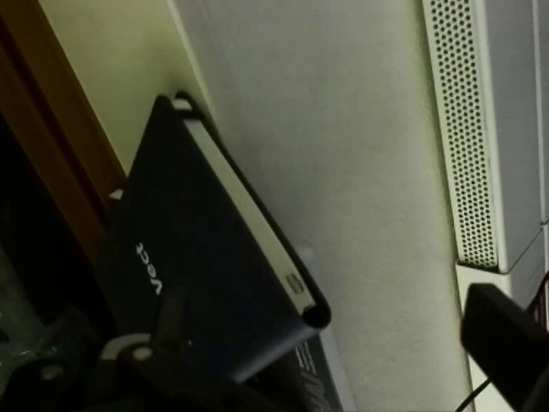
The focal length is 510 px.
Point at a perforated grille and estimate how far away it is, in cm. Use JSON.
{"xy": [463, 160], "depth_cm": 37.9}
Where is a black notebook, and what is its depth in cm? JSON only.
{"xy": [200, 253], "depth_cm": 26.1}
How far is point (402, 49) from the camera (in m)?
0.339
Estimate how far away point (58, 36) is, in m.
0.337
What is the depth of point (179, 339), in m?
0.128
